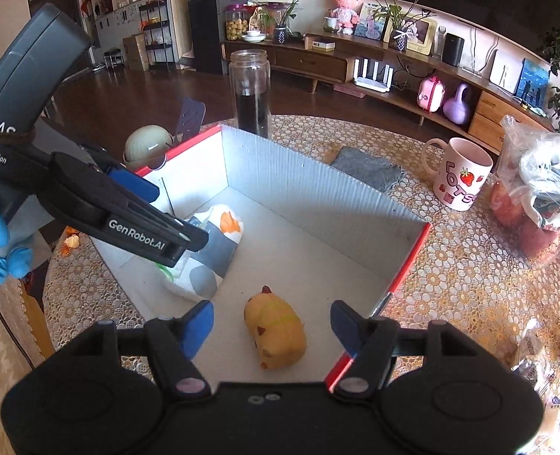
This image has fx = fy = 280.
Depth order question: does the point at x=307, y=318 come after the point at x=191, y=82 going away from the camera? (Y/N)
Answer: N.
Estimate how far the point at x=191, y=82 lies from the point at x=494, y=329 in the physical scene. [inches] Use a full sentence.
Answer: The real-world distance between the point at x=494, y=329 and the point at x=191, y=82 is approximately 102.4in.
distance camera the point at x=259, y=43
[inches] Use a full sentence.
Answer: The point at x=259, y=43 lies at roughly 69.5in from the camera.
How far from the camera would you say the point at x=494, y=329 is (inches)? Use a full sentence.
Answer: The camera's distance to the point at x=494, y=329 comes out to 9.8in.
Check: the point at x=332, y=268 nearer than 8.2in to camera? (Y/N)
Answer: N.
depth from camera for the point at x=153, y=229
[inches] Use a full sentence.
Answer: The depth of the point at x=153, y=229 is 5.2in.
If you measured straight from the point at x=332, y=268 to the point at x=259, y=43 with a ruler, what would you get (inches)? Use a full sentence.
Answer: Measured in 3D, the distance from the point at x=332, y=268 to the point at x=259, y=43 is 81.2in.
